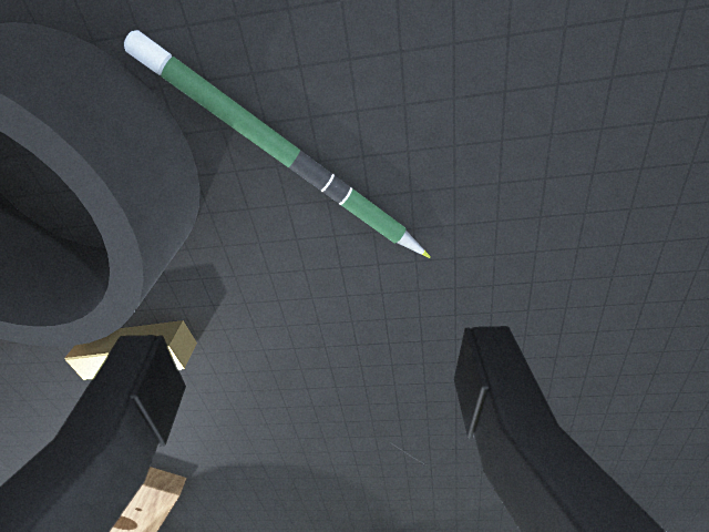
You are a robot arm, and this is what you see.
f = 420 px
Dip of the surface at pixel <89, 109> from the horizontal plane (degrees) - 90 degrees
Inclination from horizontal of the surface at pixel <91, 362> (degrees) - 1 degree
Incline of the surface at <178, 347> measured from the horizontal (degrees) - 90 degrees
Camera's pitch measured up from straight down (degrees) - 36 degrees
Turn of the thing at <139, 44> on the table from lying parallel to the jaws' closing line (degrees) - 39 degrees
